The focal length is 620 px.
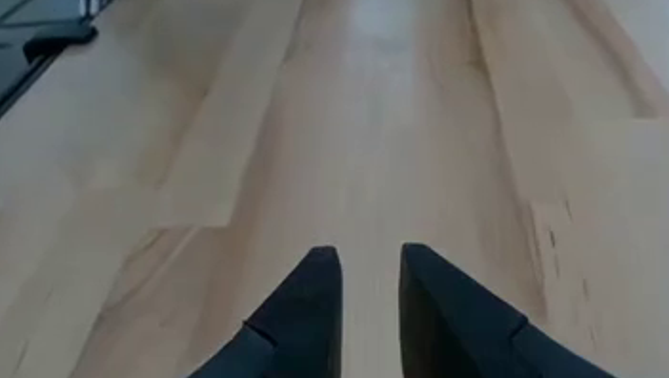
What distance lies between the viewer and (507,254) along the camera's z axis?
270 mm

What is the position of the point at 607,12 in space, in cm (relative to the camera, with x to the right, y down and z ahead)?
(19.0, -12.4, 44.0)

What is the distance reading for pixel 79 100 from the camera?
425mm

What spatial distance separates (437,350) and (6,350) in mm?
235

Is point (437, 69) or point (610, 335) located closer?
point (610, 335)

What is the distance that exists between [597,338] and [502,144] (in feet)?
0.419

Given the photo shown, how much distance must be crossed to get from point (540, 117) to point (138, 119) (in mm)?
246

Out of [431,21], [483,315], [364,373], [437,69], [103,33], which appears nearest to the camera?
[483,315]

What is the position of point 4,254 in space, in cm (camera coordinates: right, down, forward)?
(-16.5, 3.3, 30.2)

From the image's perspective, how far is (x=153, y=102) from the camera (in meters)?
0.413

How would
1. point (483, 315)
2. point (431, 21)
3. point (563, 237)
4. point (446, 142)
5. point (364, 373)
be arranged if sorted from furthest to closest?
point (431, 21)
point (446, 142)
point (563, 237)
point (364, 373)
point (483, 315)

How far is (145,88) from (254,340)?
0.389m

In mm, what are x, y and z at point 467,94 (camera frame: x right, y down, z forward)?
(79, -57, 375)

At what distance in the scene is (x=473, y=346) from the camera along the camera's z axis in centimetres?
7.1

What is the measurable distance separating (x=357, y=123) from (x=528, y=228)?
0.123m

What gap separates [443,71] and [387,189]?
12.4 cm

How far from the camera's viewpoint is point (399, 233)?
0.939 ft

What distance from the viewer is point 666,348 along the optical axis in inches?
8.92

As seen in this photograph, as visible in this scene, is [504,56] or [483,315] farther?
[504,56]

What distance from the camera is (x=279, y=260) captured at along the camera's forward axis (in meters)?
0.280

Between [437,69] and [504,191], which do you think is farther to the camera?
[437,69]

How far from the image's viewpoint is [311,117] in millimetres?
375

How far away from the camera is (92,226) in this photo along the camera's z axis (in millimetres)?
314
